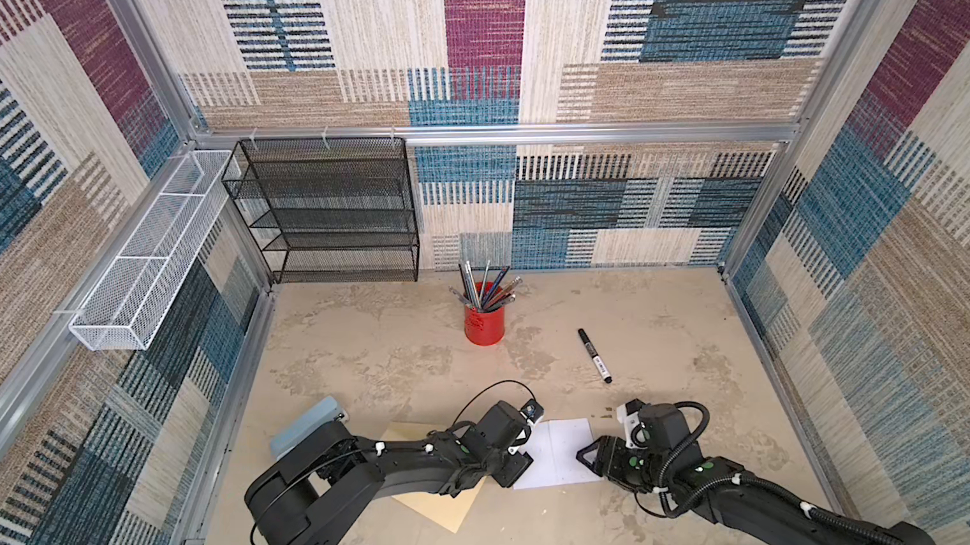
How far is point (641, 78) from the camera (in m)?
0.892
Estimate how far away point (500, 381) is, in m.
0.879
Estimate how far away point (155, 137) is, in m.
0.858
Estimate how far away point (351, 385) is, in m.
1.032
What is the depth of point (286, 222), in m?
1.126
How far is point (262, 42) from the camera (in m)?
0.827
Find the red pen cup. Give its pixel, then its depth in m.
(483, 326), 1.036 m
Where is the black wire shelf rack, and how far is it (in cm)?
(316, 209), 110.5 cm
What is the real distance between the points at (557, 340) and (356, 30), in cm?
71.8
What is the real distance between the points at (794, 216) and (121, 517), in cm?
135.7
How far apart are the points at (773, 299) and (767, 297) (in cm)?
1.9
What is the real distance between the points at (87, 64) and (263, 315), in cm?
61.2
